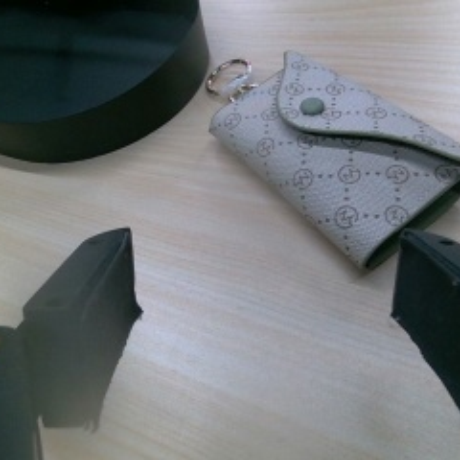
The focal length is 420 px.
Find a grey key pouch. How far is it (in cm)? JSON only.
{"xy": [344, 160], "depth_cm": 16.6}
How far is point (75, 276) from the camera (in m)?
0.078
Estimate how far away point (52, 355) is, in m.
0.068
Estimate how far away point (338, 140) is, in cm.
16.9
